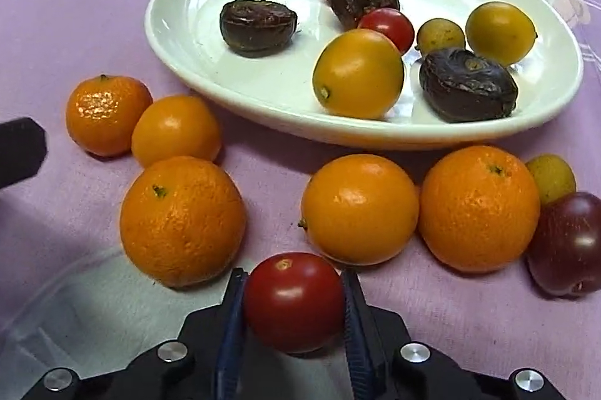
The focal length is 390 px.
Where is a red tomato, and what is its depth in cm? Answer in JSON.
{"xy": [294, 302], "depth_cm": 10.0}
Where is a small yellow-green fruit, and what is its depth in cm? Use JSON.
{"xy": [551, 177], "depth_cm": 13.0}
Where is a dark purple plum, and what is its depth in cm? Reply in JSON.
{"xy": [576, 245], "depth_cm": 10.4}
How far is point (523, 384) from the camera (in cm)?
6.1
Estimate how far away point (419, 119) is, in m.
0.166
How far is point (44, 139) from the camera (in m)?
0.101
